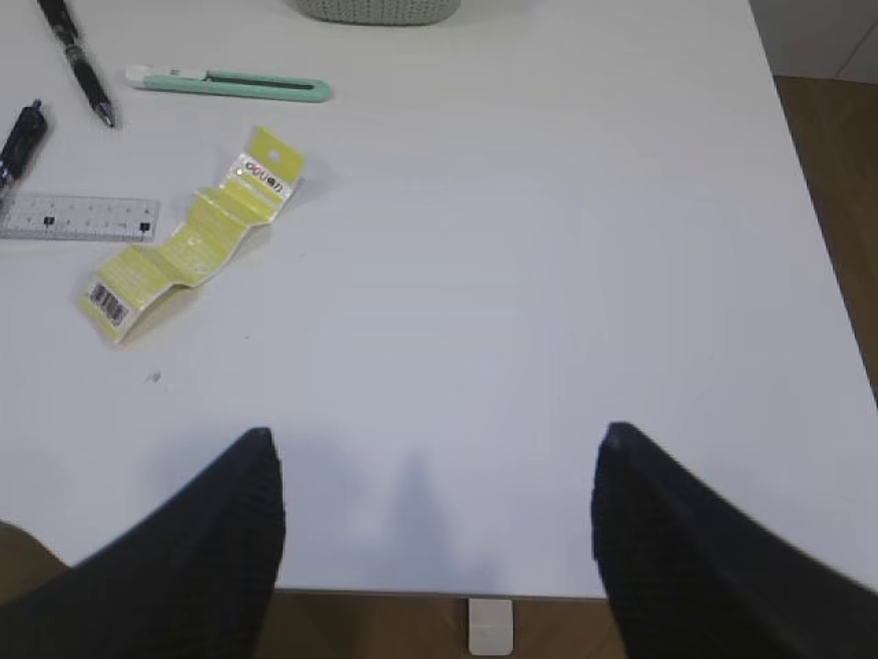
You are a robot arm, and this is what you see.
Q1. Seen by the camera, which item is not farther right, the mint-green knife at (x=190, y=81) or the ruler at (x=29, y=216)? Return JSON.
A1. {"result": "the ruler"}

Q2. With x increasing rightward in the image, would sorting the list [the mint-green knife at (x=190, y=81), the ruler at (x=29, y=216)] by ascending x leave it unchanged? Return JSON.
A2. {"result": "no"}

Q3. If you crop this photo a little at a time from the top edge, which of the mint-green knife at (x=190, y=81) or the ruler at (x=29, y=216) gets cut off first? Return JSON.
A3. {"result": "the mint-green knife"}

